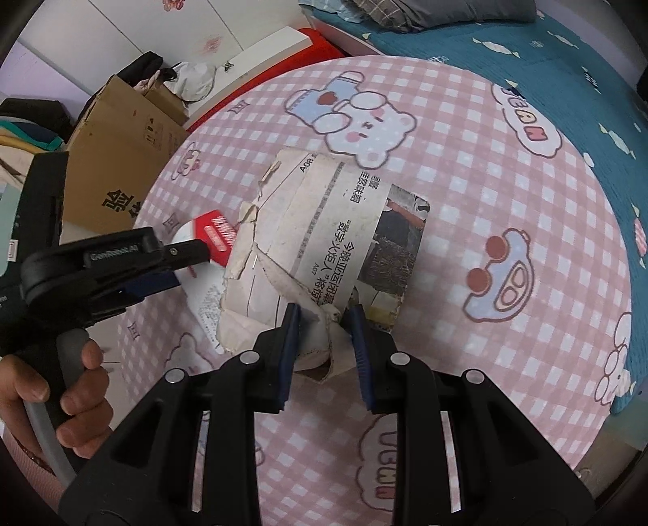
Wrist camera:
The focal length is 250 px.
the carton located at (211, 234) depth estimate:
19.3 centimetres
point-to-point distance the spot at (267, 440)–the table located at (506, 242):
22.1 centimetres
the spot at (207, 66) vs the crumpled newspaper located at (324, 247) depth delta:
73.6 centimetres
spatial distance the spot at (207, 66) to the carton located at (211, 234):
118.4 centimetres
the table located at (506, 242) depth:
13.1 centimetres
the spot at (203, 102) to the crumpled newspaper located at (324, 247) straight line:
110.4 centimetres
